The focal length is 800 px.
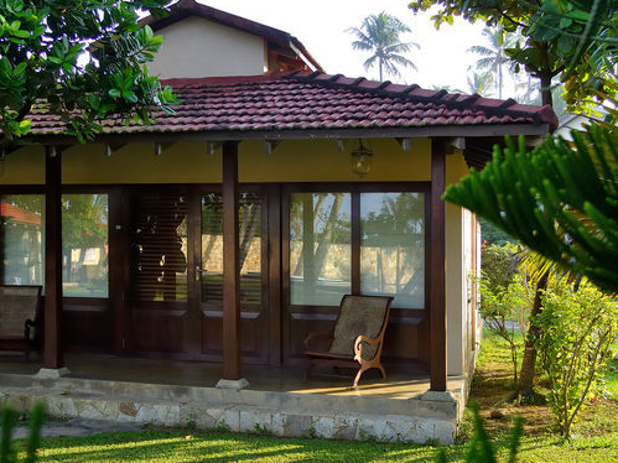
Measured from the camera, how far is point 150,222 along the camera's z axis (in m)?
12.1

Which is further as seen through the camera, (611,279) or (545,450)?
(545,450)

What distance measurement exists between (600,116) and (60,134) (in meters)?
7.50

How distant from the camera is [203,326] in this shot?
11.7 m

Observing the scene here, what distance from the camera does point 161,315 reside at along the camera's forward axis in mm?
11895

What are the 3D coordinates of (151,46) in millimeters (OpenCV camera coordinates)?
(-1761, -2053, 8991)

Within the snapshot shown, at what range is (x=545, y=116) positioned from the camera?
331 inches

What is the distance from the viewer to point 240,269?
11.4 meters

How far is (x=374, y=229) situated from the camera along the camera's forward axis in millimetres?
11333

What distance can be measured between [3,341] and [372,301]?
5.34m

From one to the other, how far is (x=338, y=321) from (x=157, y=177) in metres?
3.60

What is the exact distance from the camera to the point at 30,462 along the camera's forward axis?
1019 millimetres

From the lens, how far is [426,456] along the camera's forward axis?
8132 mm

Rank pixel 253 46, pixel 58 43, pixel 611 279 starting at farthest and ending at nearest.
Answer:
pixel 253 46
pixel 58 43
pixel 611 279

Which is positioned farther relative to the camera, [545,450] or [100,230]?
[100,230]

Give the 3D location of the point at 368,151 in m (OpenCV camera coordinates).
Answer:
(0.77, -1.05, 10.84)

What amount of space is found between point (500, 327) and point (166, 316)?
16.3ft

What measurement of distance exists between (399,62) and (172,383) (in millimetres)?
68660

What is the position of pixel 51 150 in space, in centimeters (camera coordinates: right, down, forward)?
(-332, -105, 1019)

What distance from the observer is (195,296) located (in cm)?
1177

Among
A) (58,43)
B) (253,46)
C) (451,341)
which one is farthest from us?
(253,46)

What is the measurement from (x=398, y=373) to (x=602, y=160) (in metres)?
9.74
